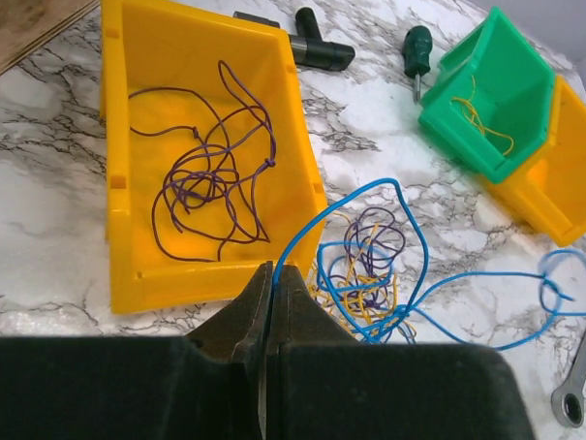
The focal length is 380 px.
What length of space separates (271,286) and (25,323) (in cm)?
17.1

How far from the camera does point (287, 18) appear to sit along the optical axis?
39.5 cm

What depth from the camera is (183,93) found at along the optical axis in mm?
300

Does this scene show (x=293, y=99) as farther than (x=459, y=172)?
No

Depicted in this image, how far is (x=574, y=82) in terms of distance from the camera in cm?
72.0

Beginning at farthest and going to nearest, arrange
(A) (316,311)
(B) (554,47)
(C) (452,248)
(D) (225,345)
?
(B) (554,47), (C) (452,248), (A) (316,311), (D) (225,345)

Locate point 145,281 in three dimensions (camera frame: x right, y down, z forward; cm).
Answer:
(-7.9, 3.3, 20.3)

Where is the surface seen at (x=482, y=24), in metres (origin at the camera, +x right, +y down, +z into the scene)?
(0.220, -0.225, 0.436)

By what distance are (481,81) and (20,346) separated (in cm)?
59.0

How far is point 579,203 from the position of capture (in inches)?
18.10

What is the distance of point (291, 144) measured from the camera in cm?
24.7

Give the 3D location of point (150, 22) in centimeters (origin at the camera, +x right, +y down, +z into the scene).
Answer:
(-8.6, -12.0, 23.1)

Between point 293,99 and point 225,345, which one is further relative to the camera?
point 293,99

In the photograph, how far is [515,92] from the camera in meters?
0.50

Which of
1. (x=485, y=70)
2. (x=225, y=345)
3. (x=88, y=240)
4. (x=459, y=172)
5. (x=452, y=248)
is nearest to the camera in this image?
(x=225, y=345)

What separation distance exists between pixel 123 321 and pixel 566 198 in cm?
53.0

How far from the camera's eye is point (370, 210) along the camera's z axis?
35.6 cm

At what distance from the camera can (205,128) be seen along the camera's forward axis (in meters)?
0.30

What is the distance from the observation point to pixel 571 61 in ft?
2.47

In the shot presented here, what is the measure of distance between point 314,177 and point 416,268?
0.18 meters

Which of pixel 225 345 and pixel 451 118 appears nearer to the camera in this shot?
pixel 225 345

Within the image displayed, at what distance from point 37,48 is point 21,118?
0.182ft

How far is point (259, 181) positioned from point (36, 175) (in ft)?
0.48
